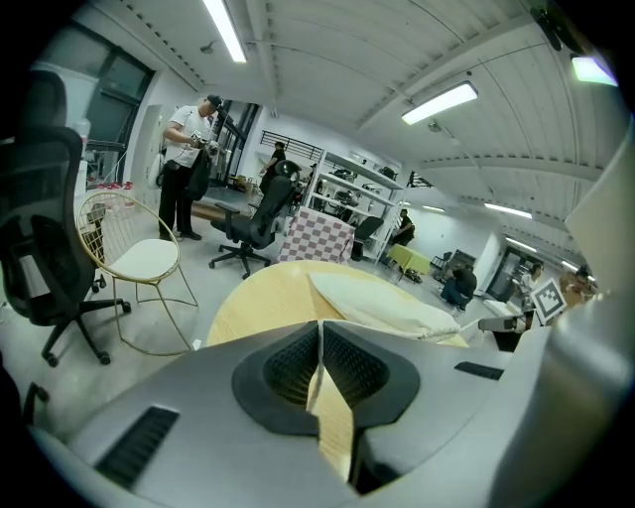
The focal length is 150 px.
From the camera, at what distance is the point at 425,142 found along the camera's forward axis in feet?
7.493

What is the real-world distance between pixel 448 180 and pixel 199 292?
17.373 feet

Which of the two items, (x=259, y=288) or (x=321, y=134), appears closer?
(x=259, y=288)

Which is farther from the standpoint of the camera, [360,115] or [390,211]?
[390,211]

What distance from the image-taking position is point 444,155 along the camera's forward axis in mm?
2308

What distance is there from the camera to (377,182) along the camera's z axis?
3.117 meters

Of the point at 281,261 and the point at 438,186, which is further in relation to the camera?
the point at 438,186

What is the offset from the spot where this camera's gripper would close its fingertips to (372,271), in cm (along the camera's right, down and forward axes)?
(108.3, 40.0, 276.1)

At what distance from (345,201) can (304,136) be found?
20.376ft

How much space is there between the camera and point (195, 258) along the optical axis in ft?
4.271

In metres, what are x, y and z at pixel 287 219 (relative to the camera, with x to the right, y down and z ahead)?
(-0.662, -0.625, 3.131)

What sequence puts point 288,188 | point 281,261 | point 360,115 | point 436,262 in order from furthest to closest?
point 436,262 > point 360,115 > point 281,261 > point 288,188

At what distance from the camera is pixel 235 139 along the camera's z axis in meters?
4.813

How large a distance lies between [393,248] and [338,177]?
6.466ft

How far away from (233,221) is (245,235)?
0.600ft

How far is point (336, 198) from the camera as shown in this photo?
9.630ft

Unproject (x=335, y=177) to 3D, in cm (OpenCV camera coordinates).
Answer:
(32.6, -132.1, 257.8)

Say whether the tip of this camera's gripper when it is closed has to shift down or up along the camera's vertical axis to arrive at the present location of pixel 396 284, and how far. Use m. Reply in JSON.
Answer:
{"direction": "down", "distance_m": 0.648}

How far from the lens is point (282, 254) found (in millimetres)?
1495

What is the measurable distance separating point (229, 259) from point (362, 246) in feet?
5.142

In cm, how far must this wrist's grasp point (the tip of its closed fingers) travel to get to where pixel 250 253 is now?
160.4

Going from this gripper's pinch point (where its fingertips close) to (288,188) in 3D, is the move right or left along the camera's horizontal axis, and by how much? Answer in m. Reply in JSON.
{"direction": "left", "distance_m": 0.271}

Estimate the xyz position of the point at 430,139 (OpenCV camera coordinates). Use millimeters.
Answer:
(2193, -2149, 2110)

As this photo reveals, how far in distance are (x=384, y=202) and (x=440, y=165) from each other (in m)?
1.666

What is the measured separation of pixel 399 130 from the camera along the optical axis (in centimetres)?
232.8

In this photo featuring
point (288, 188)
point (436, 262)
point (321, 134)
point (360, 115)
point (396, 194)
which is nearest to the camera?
point (288, 188)

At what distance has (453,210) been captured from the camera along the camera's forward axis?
4203mm
